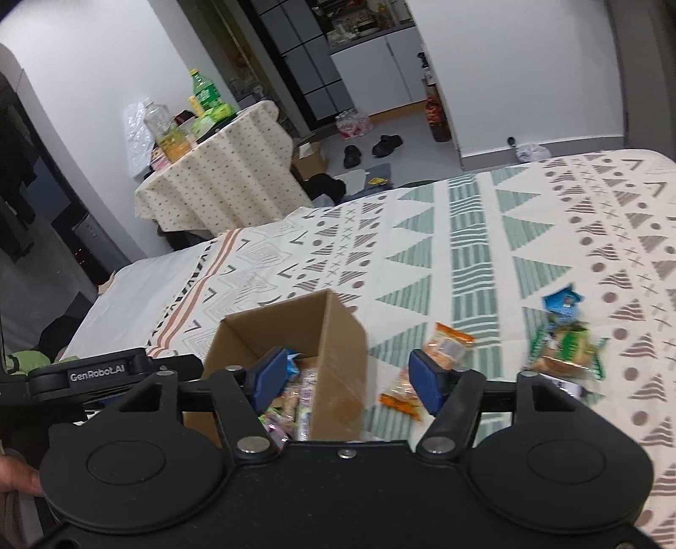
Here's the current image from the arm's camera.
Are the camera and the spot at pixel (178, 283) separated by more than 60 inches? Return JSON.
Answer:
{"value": false}
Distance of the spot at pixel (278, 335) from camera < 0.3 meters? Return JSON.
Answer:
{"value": false}
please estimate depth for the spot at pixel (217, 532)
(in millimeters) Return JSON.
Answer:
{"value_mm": 33}
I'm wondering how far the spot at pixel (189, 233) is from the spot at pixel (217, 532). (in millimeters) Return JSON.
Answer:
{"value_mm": 1569}
